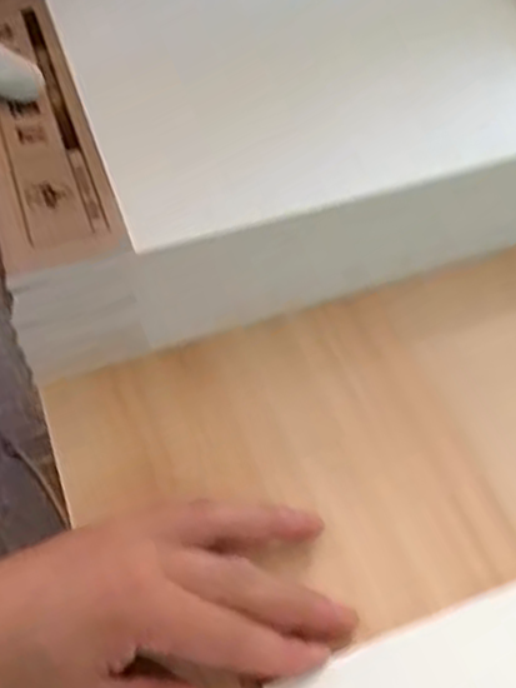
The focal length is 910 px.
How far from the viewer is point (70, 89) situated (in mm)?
473

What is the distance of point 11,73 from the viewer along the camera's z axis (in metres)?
0.480

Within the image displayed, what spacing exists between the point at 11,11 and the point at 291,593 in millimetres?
376

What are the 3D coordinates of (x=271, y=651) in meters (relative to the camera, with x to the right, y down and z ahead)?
(0.006, 0.118, 0.375)

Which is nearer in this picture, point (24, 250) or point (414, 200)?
point (24, 250)

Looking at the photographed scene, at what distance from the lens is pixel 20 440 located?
4.654 feet

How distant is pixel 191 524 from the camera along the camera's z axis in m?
0.401

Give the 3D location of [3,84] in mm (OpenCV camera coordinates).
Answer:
(-139, -141, 481)

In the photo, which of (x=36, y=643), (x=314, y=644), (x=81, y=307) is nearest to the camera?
(x=36, y=643)

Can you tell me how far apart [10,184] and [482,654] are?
0.303 m

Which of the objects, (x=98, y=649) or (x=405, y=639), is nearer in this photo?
(x=98, y=649)

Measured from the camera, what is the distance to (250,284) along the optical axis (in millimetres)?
472

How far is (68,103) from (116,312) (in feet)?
0.388

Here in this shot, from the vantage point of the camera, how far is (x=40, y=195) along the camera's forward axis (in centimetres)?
43.8

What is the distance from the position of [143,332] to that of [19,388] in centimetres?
101.0

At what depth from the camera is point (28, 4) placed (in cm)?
53.3

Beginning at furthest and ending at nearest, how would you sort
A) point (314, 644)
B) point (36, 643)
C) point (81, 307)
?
1. point (81, 307)
2. point (314, 644)
3. point (36, 643)

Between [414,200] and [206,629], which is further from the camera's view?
[414,200]

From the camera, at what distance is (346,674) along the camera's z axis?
388mm

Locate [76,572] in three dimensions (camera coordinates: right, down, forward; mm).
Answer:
(-69, 85, 361)

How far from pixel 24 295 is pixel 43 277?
0.042ft

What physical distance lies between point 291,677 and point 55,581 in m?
0.103

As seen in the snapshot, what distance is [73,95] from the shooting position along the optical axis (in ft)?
1.546
